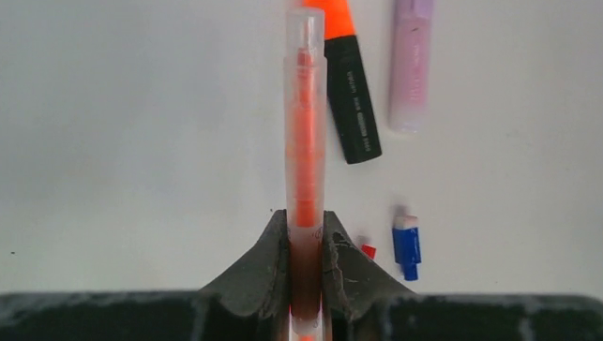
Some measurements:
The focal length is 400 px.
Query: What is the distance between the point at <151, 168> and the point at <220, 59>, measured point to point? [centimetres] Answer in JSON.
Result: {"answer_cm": 7.0}
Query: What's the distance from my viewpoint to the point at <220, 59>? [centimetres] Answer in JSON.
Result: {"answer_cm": 22.2}
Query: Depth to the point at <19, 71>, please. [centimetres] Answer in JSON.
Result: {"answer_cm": 18.8}
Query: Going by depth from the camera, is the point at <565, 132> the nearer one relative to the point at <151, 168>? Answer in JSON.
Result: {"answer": false}
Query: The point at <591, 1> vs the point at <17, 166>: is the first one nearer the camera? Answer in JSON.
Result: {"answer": false}
